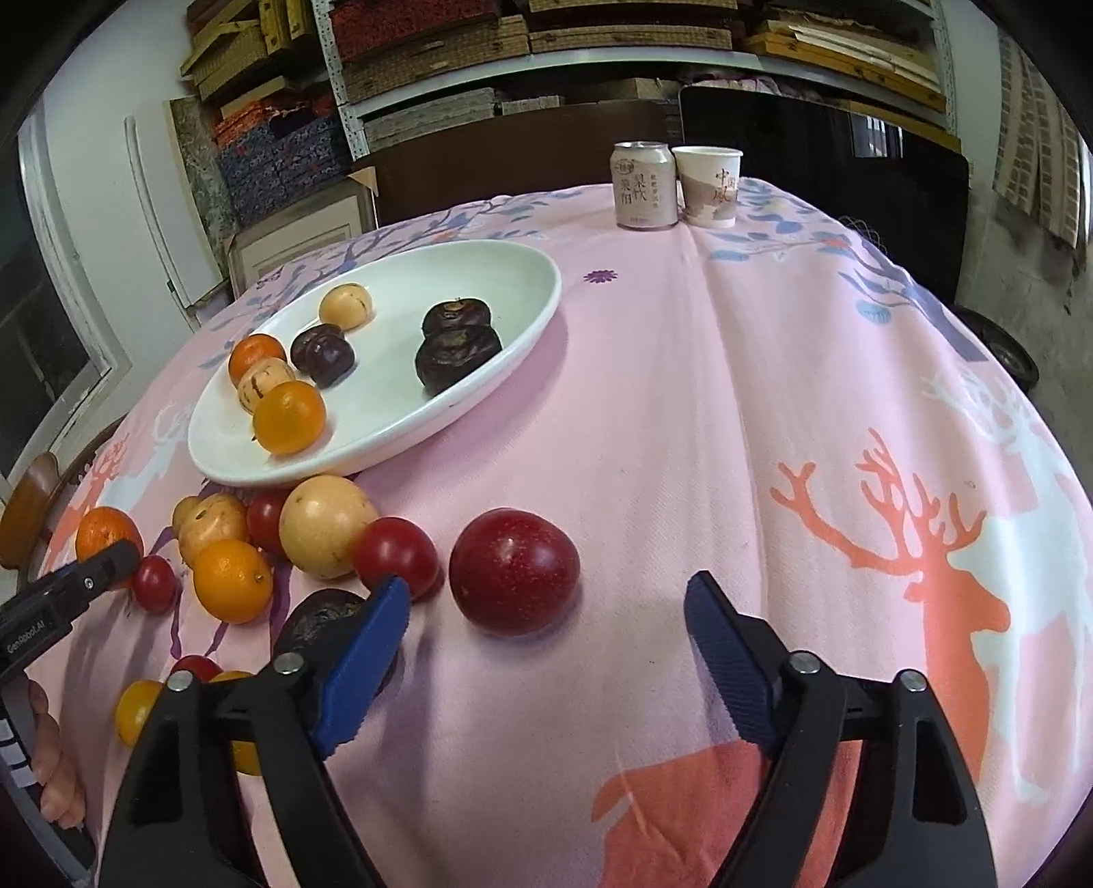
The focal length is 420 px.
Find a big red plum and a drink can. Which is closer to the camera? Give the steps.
Big red plum: at (514, 571), depth ≈ 11.0 cm
Drink can: at (643, 185), depth ≈ 32.8 cm
Depths: 11.0 < 32.8
Answer: big red plum
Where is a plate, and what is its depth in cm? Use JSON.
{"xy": [424, 287], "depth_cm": 30.3}
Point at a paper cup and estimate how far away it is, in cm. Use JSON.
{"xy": [708, 185], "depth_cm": 32.0}
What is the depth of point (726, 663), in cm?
8.0
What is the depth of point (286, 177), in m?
0.969
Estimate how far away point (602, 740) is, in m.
0.098
